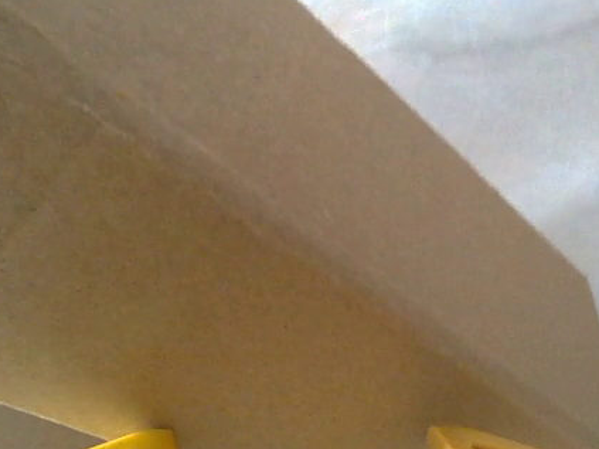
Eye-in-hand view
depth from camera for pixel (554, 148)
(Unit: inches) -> Approximately 8.0 in.
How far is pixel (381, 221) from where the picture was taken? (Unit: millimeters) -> Its depth is about 87 mm.
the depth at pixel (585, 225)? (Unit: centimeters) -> Estimated at 17.7 cm.
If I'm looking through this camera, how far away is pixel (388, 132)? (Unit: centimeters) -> Looks like 10.8 cm.
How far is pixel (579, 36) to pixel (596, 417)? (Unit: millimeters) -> I'd say 170 mm.
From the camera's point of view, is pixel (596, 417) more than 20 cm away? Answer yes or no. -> no
